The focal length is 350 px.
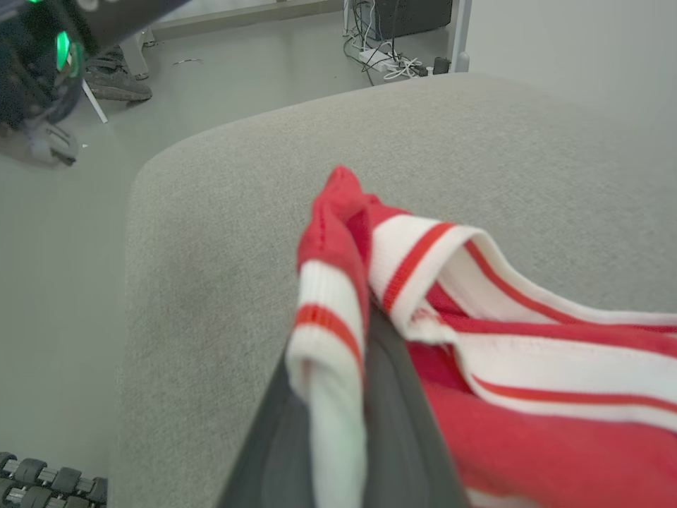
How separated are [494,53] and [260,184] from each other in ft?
2.620

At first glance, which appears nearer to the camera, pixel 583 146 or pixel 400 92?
pixel 583 146

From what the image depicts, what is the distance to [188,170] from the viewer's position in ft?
0.983

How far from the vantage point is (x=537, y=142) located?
297mm

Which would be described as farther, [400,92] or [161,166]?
[400,92]

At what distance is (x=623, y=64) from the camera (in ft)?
1.778

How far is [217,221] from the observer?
0.817 feet

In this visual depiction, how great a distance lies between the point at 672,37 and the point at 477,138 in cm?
45.8

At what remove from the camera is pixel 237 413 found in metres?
0.158

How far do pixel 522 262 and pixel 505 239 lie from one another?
0.80 inches

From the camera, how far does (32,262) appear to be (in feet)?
2.821

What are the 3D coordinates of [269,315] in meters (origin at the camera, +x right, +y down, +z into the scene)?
(-0.038, 0.034, 0.190)

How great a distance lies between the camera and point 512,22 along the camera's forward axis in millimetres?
724

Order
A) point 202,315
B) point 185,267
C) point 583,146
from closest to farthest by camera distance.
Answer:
point 202,315
point 185,267
point 583,146

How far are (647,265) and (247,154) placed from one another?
0.302m

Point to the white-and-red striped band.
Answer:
[330,331]

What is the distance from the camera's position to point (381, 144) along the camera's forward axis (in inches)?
11.88

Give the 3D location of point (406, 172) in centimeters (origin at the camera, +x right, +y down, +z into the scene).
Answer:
(5.3, -6.4, 26.8)
